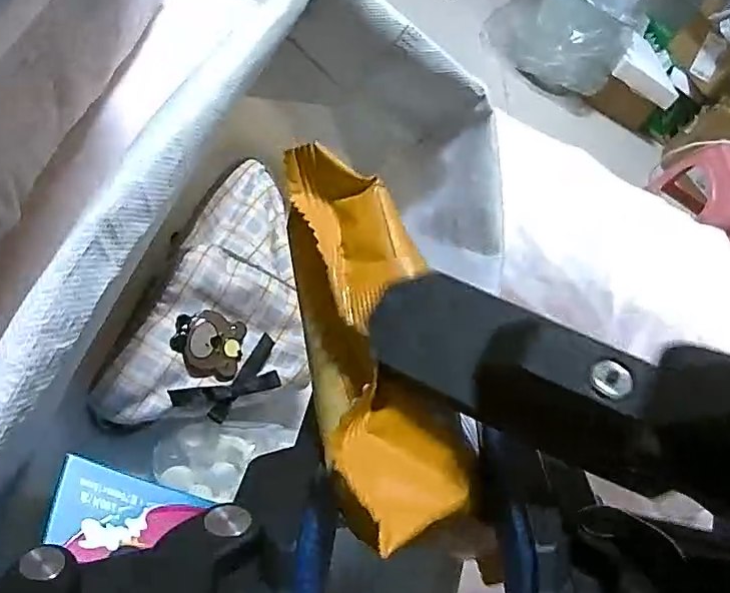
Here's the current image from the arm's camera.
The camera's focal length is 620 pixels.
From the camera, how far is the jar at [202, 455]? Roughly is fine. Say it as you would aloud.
twenty-one centimetres

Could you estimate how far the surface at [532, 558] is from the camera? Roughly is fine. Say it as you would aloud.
eight centimetres

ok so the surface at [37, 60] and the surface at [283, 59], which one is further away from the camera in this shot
the surface at [283, 59]

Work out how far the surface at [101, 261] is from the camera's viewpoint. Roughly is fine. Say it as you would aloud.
fourteen centimetres

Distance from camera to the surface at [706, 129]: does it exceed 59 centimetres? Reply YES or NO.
YES

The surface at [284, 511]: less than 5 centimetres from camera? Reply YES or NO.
NO

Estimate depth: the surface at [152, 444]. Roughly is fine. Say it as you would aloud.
twenty-two centimetres

